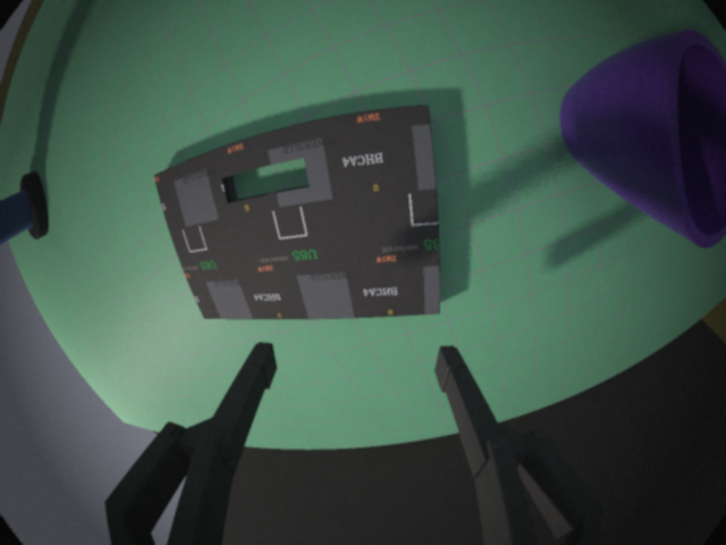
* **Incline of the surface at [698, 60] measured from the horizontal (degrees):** 88 deg
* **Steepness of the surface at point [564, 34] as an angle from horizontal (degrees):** 0 deg
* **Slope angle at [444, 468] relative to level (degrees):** 90 deg
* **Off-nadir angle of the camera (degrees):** 28 deg
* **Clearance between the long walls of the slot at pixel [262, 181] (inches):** 0.5 inches
